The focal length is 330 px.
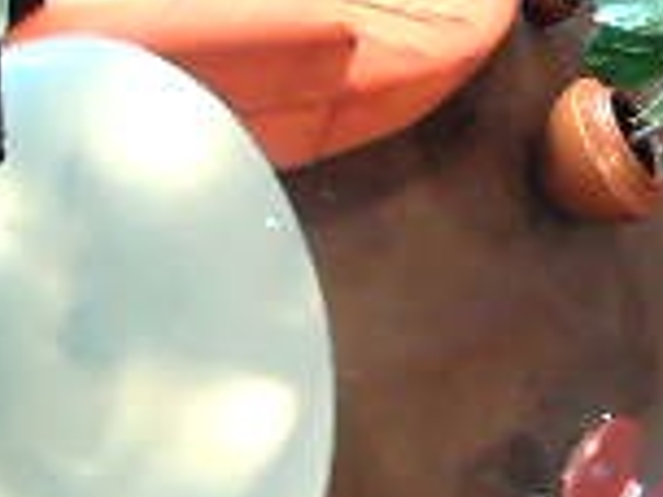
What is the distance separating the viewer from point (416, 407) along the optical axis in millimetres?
1077

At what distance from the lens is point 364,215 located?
1.21 metres

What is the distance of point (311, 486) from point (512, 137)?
5.567 feet

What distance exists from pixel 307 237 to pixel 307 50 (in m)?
0.65

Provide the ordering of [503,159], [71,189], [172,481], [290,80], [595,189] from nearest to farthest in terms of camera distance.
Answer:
1. [172,481]
2. [71,189]
3. [290,80]
4. [595,189]
5. [503,159]

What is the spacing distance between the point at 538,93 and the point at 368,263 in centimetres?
150.1

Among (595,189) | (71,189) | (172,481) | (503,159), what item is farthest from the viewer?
(503,159)

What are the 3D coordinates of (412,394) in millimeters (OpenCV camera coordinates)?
(291, 523, 1086)

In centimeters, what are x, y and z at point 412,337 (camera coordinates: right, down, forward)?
(29.3, 32.2, 113.7)

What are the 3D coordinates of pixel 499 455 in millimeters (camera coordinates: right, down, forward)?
(689, 837, 1083)

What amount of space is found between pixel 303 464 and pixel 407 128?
1.34 metres

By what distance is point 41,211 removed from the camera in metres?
0.28

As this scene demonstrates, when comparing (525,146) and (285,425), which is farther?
(525,146)

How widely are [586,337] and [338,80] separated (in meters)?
1.57

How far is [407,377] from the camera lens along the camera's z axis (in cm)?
109.9

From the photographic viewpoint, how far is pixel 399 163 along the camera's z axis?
1296 mm

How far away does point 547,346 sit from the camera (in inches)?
48.74

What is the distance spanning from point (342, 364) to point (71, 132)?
0.99 meters

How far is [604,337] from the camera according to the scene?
4.318ft

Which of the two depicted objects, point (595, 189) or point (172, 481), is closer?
point (172, 481)

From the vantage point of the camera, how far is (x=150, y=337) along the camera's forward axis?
28.1 centimetres

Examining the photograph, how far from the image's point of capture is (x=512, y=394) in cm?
115.6

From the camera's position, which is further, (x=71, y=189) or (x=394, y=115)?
(x=394, y=115)
